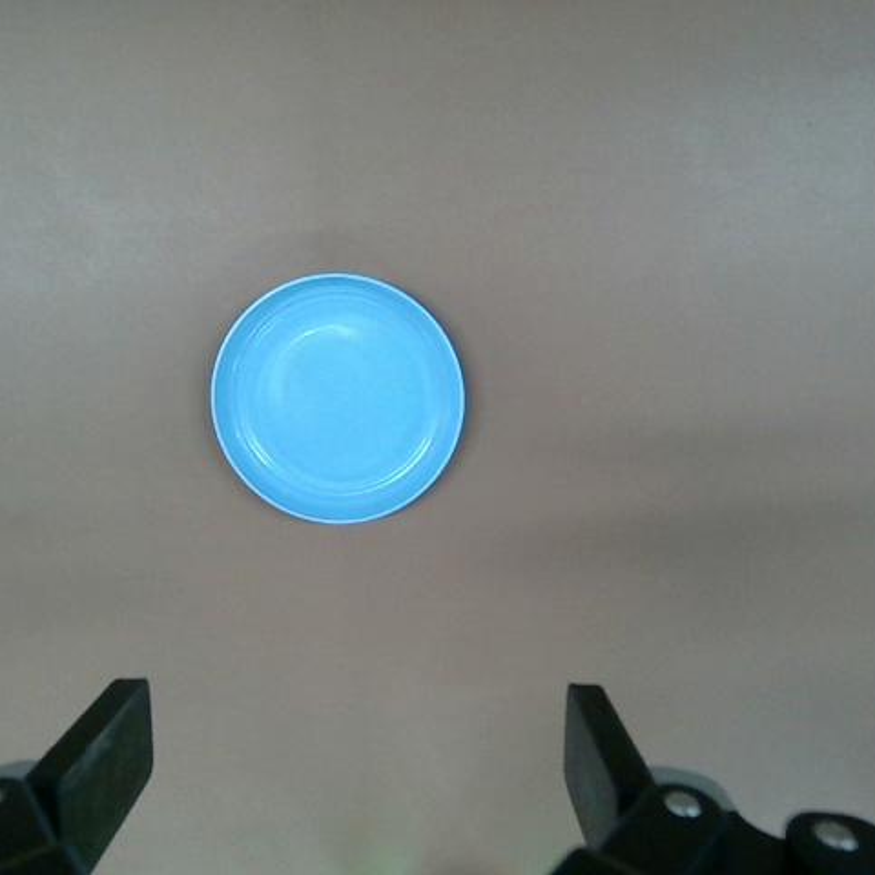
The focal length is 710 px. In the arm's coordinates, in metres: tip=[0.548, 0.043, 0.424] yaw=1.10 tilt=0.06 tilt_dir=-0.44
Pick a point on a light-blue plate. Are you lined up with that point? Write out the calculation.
Light-blue plate: at (336, 374)
Where the gripper would land: (391, 422)
Error right in the image ≈ -0.044 m
Error up in the image ≈ 0.040 m
Image right, in the arm's axes = (cos(yaw), sin(yaw)) = (cos(1.10), sin(1.10)) = (0.454, 0.891)
Image up, in the arm's axes = (-sin(yaw), cos(yaw)) = (-0.891, 0.454)
Move = error right × image right + error up × image up = -0.044 × (0.454, 0.891) + 0.040 × (-0.891, 0.454) = (-0.056, -0.021) m
Target = tip + move = (0.548, 0.043) + (-0.056, -0.021) = (0.492, 0.022) m
Length of the move = √((-0.056)² + (-0.021)²) = 0.060 m
Lined up (within 0.02 m)? 0.060 ≥ 0.02, so no
